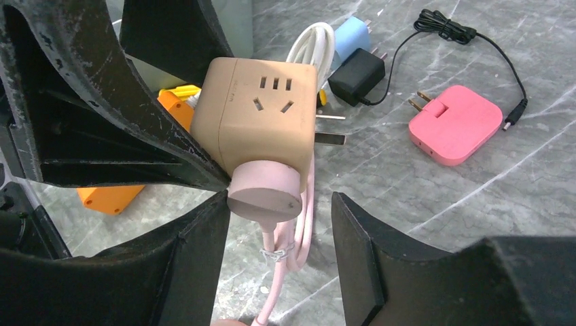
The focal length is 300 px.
Estimate the offset from the camera to the pink adapter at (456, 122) in metres, expressed along x forward, y left, z up.
(0.253, -0.141, 0.034)
If the gripper's fingertips are the origin and the axes are the camera's (x forward, y left, z up), what are the plug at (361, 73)'s coordinates in metres?
(0.144, -0.073, 0.107)
